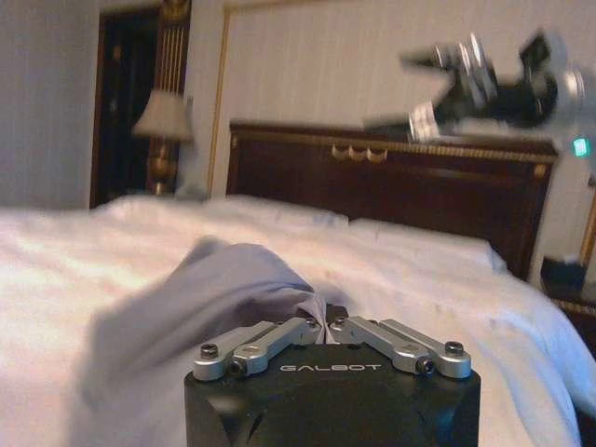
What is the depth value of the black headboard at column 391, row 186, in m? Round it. 2.05 metres
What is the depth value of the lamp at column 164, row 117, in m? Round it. 2.55 metres
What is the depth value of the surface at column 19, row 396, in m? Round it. 0.40 metres
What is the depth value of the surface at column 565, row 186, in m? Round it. 1.70 metres
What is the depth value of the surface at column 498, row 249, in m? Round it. 1.81 metres
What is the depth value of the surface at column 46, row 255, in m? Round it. 0.88 metres
